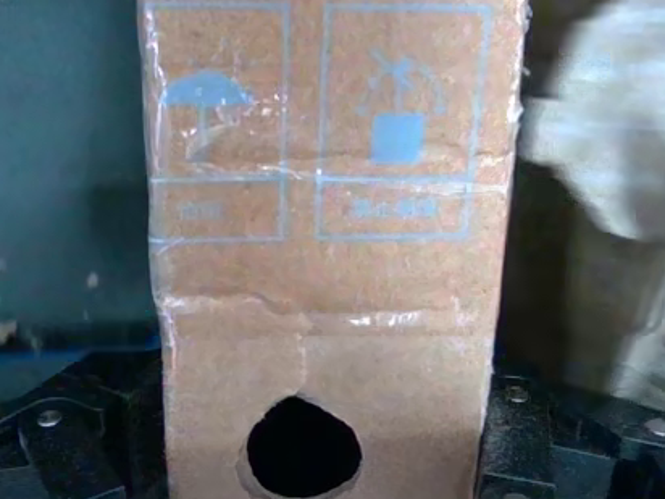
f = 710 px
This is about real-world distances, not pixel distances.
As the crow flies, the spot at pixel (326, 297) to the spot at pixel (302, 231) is 1 cm.
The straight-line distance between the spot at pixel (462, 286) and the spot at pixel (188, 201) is 4 cm.
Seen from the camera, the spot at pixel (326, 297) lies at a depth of 10 cm.
